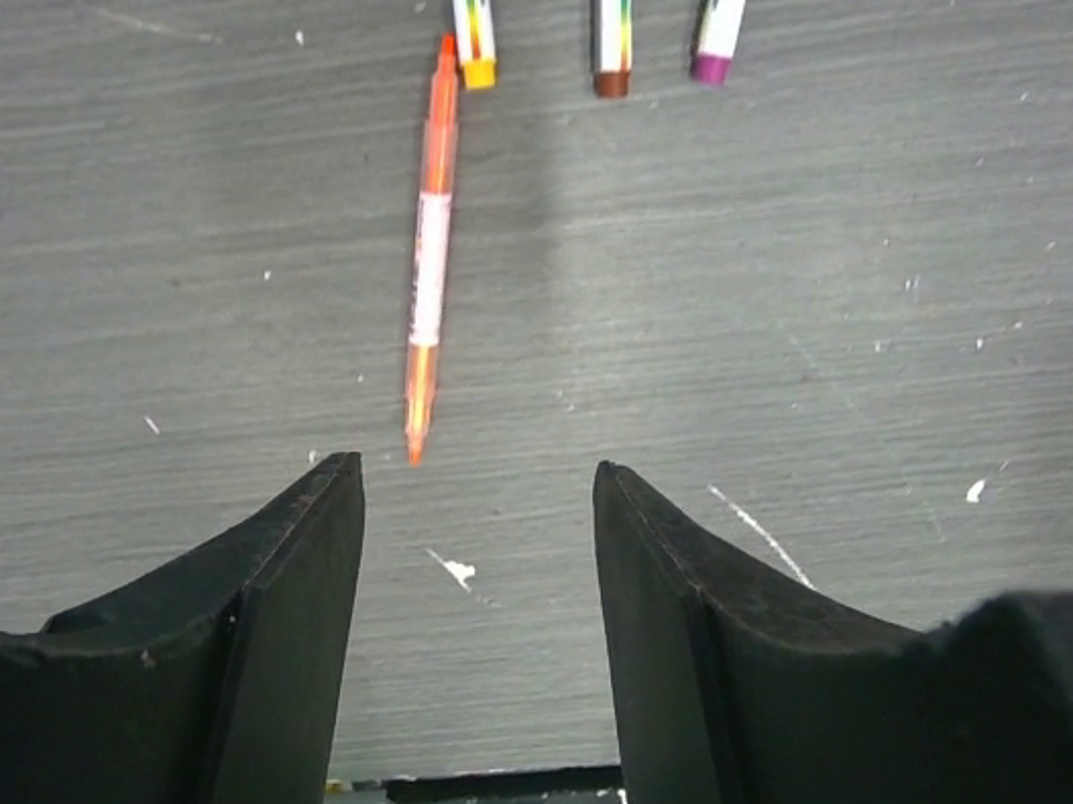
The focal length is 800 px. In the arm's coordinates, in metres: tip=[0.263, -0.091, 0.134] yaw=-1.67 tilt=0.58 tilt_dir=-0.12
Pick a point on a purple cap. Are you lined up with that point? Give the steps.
Purple cap: at (711, 68)
Going straight down, the gripper lands at: (475, 324)
Gap right in the picture ≈ 0.068 m
Gap up in the picture ≈ 0.080 m
Picture right, in the arm's axes = (cos(yaw), sin(yaw)) = (cos(-1.67), sin(-1.67)) = (-0.099, -0.995)
Picture up, in the arm's axes = (-sin(yaw), cos(yaw)) = (0.995, -0.099)
Move = gap right · picture right + gap up · picture up = 0.068 · (-0.099, -0.995) + 0.080 · (0.995, -0.099) = (0.073, -0.076) m
Goal = tip + move = (0.263, -0.091) + (0.073, -0.076) = (0.336, -0.167) m
Distance to move = √(0.073² + (-0.076)²) = 0.105 m
Lined up (within 0.02 m)? 0.105 ≥ 0.02, so no
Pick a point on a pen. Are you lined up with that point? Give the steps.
Pen: at (438, 135)
Going straight down, the gripper lands at: (475, 324)
Gap right in the picture ≈ -0.011 m
Gap up in the picture ≈ 0.060 m
Picture right, in the arm's axes = (cos(yaw), sin(yaw)) = (cos(-1.67), sin(-1.67)) = (-0.099, -0.995)
Picture up, in the arm's axes = (-sin(yaw), cos(yaw)) = (0.995, -0.099)
Move = gap right · picture right + gap up · picture up = -0.011 · (-0.099, -0.995) + 0.060 · (0.995, -0.099) = (0.061, 0.005) m
Goal = tip + move = (0.263, -0.091) + (0.061, 0.005) = (0.324, -0.086) m
Distance to move = √(0.061² + 0.005²) = 0.061 m
Lined up (within 0.02 m)? 0.061 ≥ 0.02, so no
